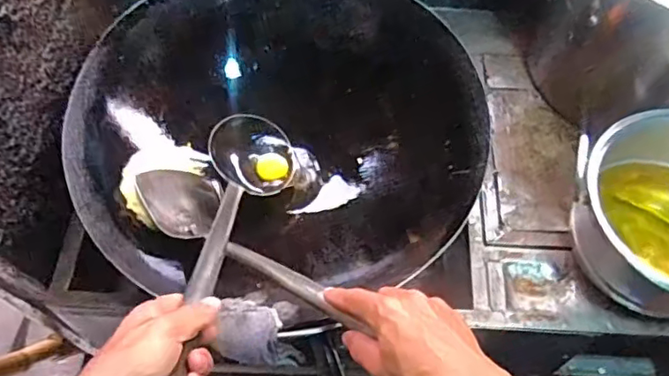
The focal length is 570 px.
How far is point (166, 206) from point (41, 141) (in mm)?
169

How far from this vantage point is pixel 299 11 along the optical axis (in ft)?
2.547

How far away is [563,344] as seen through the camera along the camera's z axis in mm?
811

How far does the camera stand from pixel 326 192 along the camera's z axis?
29.66 inches

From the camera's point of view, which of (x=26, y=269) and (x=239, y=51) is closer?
(x=26, y=269)

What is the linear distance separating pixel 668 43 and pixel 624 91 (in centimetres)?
9.0

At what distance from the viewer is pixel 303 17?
2.556 feet

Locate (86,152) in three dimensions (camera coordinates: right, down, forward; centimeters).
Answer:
(-27.5, -3.9, 64.3)

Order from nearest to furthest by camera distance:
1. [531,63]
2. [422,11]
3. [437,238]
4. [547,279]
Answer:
[437,238], [547,279], [422,11], [531,63]

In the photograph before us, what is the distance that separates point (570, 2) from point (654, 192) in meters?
0.256

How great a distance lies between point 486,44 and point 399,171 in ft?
0.901

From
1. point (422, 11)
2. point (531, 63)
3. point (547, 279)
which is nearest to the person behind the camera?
point (547, 279)

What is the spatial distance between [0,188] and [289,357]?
0.357 meters

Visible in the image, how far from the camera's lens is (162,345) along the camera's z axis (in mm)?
384

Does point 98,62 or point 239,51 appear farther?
point 239,51

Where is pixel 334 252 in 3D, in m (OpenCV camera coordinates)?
(0.001, 0.077, 0.675)

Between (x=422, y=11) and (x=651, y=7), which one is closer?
(x=651, y=7)

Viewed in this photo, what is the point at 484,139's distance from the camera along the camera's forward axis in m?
0.654

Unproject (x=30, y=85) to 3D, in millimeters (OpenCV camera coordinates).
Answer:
(-346, -117, 664)

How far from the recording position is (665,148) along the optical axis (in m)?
0.666

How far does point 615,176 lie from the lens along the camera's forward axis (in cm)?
70.4

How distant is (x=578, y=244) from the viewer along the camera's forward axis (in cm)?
64.1

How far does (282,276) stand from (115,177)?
0.251m
